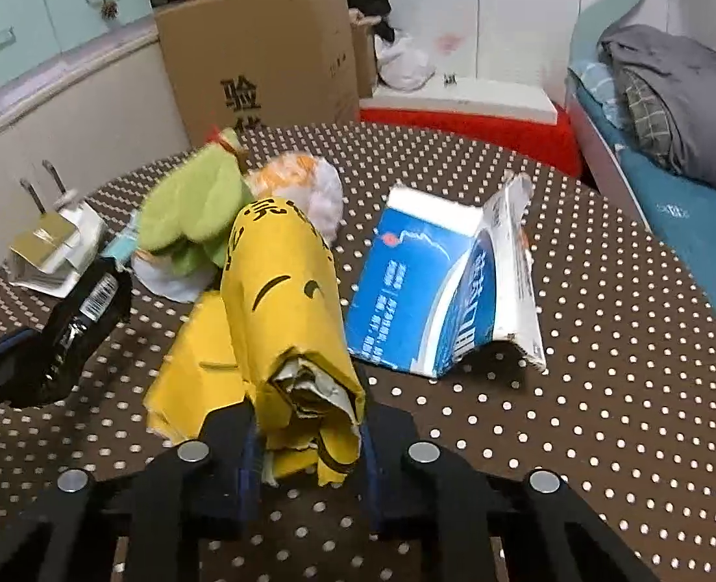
* **the surface at column 61, row 56 minus the crumpled yellow paper wrapper at column 280, row 291 depth:** 54.7 centimeters
* **deeper of the surface at column 82, row 94 and the thin dark wrapper at column 80, row 323:** the surface at column 82, row 94
* **measured depth of the surface at column 556, row 69:** 124.8 centimeters
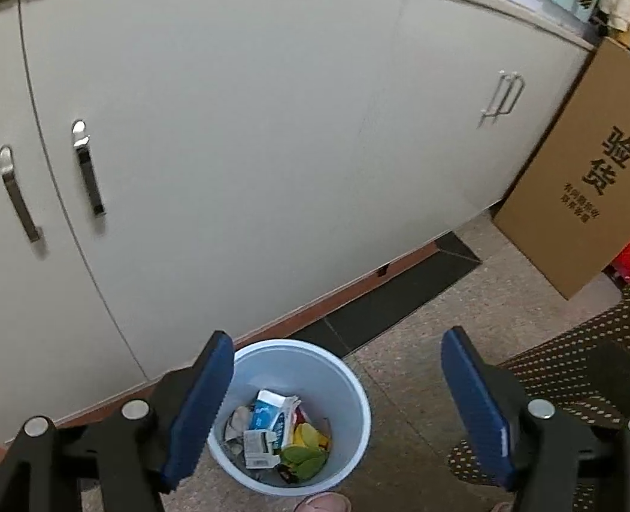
* **the cardboard box at column 608, row 188 minus the pale blue trash bin at column 350, row 391 depth:** 31.4 centimeters
* **deeper of the surface at column 332, row 137 and the surface at column 557, row 276:** the surface at column 557, row 276
* **measured depth of the surface at column 581, row 214:** 97.9 centimeters
